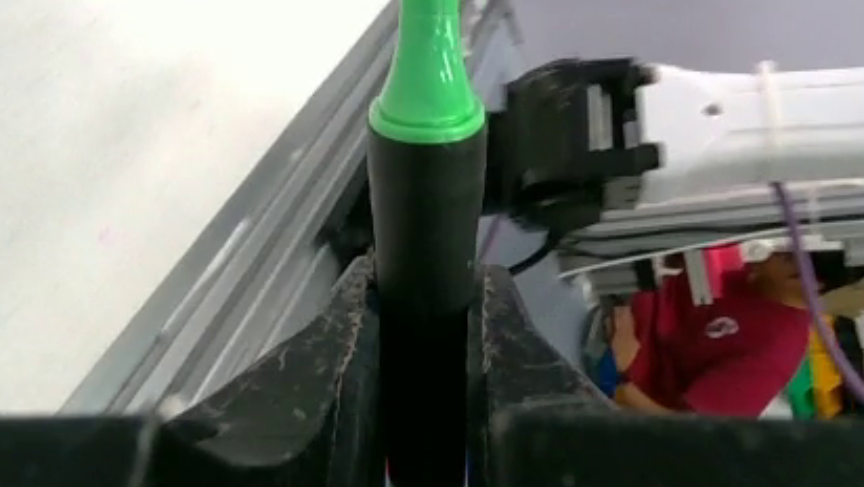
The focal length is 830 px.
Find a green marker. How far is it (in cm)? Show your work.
Position in the image: (424, 204)
Endpoints: (374, 243), (474, 243)
Apparent span = 474 - 374 = 100 px
Physical span ≈ 1.4 cm
Distance from the camera = focal length · physical span / apparent span = 830 · 1.4 / 100 = 11.6 cm
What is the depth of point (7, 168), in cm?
24.7
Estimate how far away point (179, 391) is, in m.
0.31
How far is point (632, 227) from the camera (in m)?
0.79
